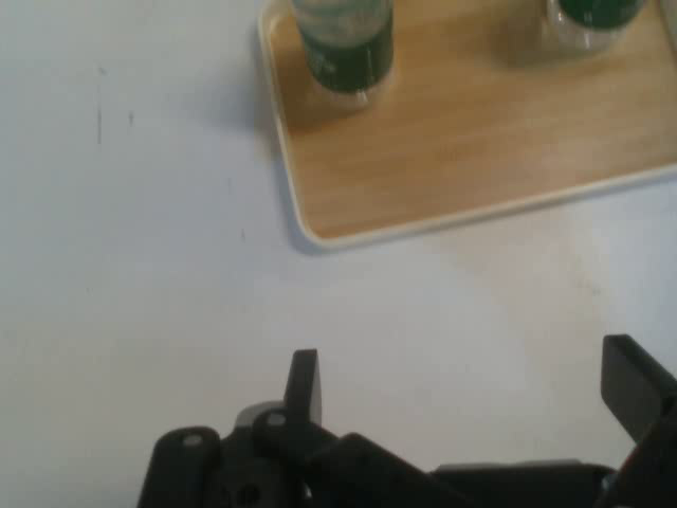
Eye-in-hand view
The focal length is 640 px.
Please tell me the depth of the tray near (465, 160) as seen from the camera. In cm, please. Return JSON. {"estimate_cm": 45.6}
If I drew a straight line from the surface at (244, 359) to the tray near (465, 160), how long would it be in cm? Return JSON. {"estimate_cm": 20.9}
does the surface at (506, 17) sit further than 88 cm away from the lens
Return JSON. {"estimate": false}
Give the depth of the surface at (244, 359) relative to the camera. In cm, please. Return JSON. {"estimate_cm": 43.9}
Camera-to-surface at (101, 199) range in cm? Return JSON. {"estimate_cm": 46.3}
